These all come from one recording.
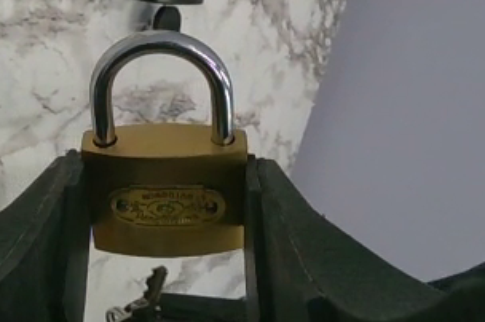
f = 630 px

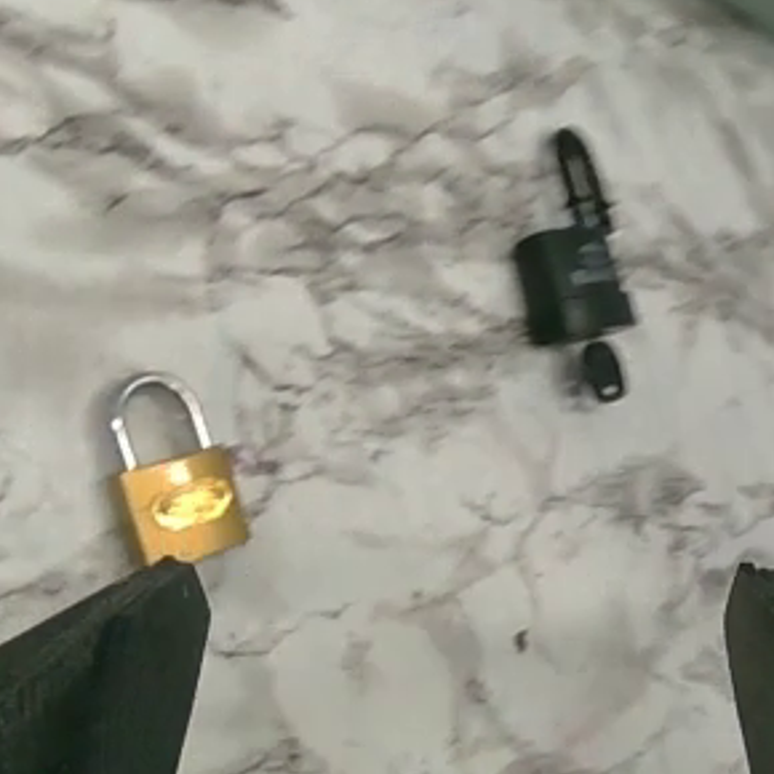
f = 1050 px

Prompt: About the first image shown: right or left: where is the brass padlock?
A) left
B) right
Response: A) left

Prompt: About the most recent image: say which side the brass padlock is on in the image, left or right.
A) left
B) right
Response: A) left

